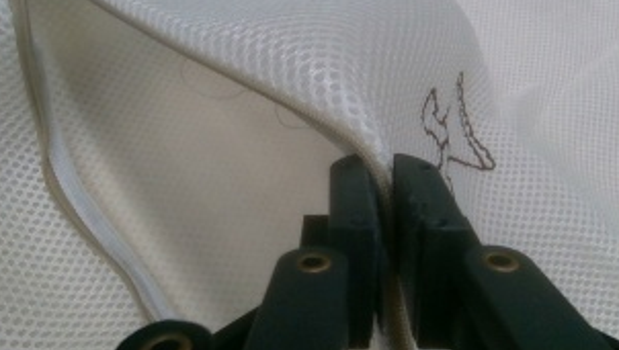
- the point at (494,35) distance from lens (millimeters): 290
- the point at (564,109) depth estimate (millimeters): 271
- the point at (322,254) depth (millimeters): 71
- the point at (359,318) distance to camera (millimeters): 74
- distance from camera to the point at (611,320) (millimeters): 208
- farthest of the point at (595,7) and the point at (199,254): point at (595,7)
